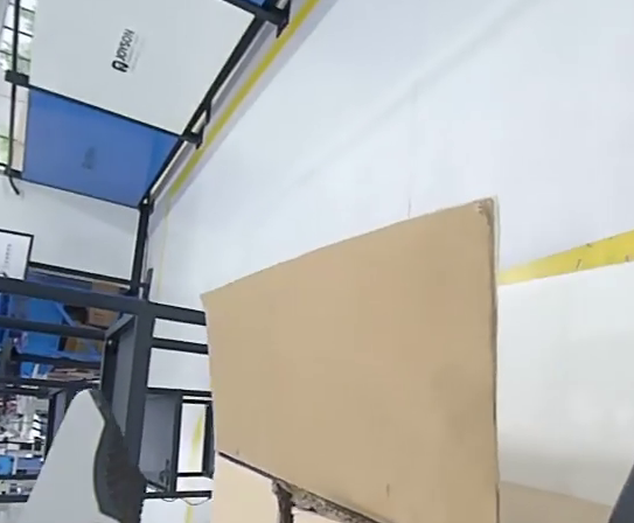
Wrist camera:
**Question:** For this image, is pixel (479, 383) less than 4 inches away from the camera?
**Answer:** no

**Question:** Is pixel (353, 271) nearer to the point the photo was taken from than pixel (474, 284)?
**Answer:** no

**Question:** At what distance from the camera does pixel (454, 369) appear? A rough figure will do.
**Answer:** 8 inches

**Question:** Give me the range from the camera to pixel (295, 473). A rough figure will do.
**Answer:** 12 inches

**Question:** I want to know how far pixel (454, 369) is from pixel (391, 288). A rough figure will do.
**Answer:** 2 inches

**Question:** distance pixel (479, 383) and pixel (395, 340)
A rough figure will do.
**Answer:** 2 inches

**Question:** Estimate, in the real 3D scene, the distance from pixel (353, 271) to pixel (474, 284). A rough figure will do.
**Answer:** 3 inches

